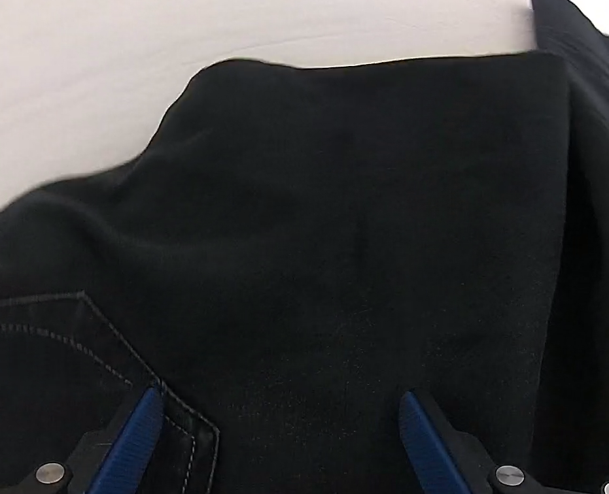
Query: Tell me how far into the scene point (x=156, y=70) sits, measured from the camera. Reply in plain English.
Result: Point (x=156, y=70) sits 27.1cm from the camera.
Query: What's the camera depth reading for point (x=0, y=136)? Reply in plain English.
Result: The camera sees point (x=0, y=136) at a depth of 23.2cm.
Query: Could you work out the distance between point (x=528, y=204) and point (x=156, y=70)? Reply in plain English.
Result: The distance of point (x=528, y=204) from point (x=156, y=70) is about 26.4cm.
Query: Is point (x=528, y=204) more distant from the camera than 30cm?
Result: no
